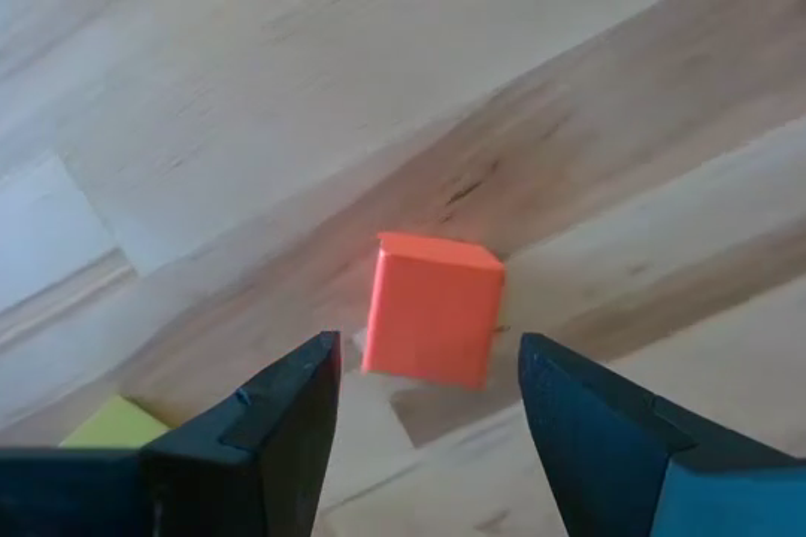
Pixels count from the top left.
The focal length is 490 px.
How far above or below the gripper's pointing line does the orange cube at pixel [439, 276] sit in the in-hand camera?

Up 1.6 centimeters

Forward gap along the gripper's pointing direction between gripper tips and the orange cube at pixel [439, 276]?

About 0.8 centimeters

